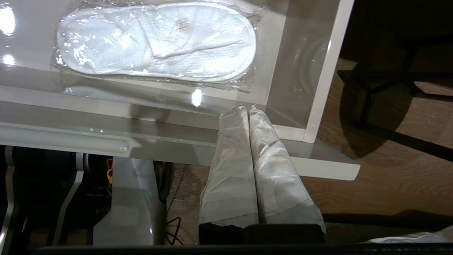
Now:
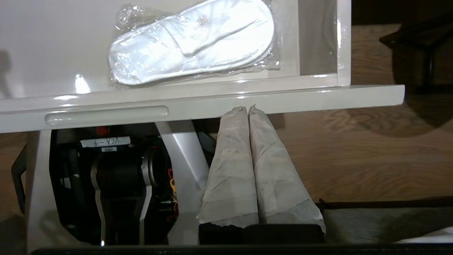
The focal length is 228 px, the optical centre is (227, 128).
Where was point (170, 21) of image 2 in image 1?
[145, 13]
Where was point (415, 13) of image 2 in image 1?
[370, 57]
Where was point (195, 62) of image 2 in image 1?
[165, 66]
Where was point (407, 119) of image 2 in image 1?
[340, 146]
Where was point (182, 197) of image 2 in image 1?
[118, 189]
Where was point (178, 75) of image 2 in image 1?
[142, 74]
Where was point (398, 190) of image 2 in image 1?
[318, 204]
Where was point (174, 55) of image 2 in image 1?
[142, 53]
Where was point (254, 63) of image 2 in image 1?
[227, 81]
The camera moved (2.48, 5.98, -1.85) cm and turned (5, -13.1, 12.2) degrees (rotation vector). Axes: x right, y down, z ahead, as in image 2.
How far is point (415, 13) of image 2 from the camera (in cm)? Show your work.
In image 1: (370, 57)
Lens distortion: small
Corrected for the turn = (370, 57) rotated by (-5, 13.1, -12.2) degrees = (429, 29)
Parallax in y = 29 - 13 = 16 px
Pixels from centre = 29 - 128 = -99 px
Depth = (focal length * move down - pixels from centre * move ahead) / parallax = (228 * 5.98 - (-99) * (-1.85)) / 16 = (1363.44 - 183.15) / 16 = 1180.29 / 16 = 73.8 cm
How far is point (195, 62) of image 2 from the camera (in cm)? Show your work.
In image 1: (165, 66)
Lens distortion: small
Corrected for the turn = (165, 66) rotated by (-5, 13.1, -12.2) degrees = (210, 97)
Parallax in y = 97 - 62 = 35 px
Pixels from centre = 97 - 128 = -31 px
Depth = (focal length * move down - pixels from centre * move ahead) / parallax = (228 * 5.98 - (-31) * (-1.85)) / 35 = (1363.44 - 57.35) / 35 = 1306.09 / 35 = 37.3 cm
